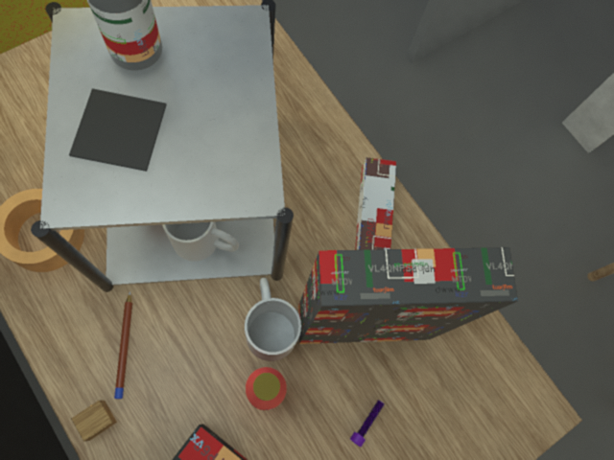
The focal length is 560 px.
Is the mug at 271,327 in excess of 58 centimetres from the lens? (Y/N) Y.
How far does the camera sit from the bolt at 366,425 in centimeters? 75.6
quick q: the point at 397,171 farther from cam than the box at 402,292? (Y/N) Y.
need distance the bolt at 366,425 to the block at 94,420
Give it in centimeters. 35.4
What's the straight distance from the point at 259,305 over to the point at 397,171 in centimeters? 116.4
